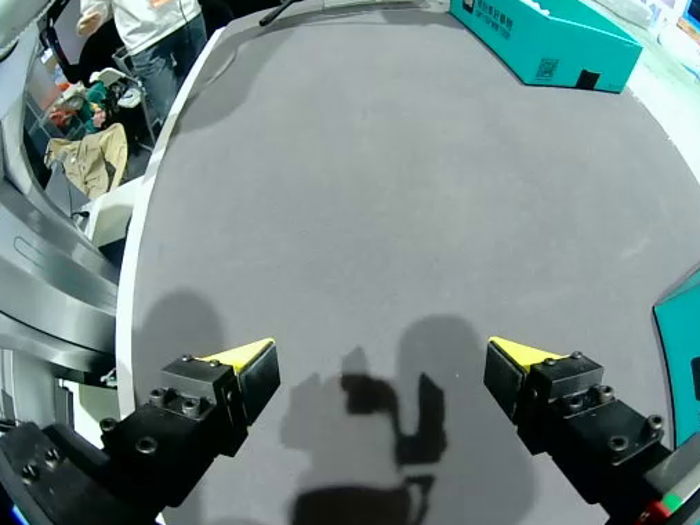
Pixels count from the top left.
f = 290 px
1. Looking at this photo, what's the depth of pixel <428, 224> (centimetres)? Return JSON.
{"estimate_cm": 28.2}
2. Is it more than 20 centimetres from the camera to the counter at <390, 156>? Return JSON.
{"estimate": true}
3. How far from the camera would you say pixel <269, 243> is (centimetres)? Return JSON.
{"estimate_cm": 29.8}
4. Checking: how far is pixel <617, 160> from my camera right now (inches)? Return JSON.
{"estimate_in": 11.0}
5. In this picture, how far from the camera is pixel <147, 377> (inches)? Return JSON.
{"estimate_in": 10.1}
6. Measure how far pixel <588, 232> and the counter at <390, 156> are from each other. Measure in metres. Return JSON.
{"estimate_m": 0.253}
